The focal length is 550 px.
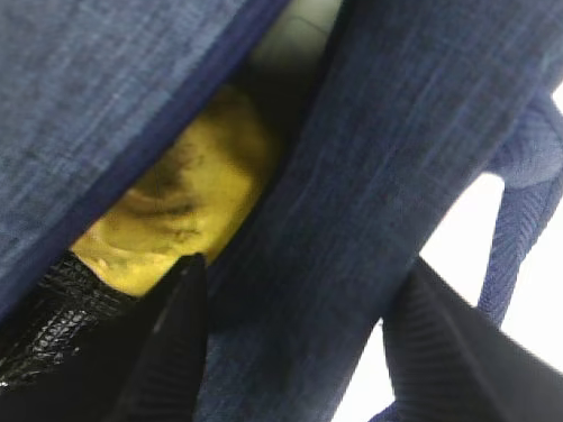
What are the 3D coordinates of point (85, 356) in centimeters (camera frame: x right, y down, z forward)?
(-2.8, 2.1, 8.2)

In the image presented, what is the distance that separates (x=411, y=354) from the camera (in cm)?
10.1

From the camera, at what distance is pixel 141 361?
0.080 m

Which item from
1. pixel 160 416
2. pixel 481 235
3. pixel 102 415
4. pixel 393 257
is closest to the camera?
pixel 102 415

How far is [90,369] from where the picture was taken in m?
0.078

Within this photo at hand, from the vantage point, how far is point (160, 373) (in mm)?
86

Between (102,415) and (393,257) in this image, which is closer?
(102,415)

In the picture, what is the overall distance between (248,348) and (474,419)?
6.5cm

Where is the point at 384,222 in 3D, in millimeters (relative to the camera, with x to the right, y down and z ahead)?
(21, 2, 112)

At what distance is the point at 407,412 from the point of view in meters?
0.107

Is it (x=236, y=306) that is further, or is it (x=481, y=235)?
(x=481, y=235)

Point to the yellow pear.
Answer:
[180,200]

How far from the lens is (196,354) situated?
0.109m

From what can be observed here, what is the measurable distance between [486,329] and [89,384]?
2.29 inches

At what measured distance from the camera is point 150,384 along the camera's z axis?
8.0cm

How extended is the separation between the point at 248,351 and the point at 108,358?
0.050 metres

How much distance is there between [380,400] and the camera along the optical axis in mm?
250

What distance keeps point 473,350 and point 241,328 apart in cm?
5.9
